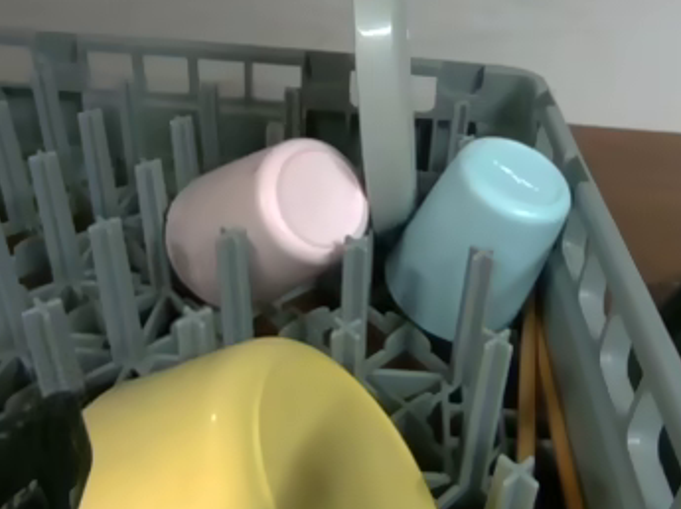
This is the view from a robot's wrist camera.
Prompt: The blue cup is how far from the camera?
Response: 0.285m from the camera.

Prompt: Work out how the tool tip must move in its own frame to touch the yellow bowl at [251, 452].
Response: It's 0.034m to the left, 0.041m down and 0.031m forward.

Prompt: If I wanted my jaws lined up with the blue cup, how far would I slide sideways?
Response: It comes to 0.039m to the right.

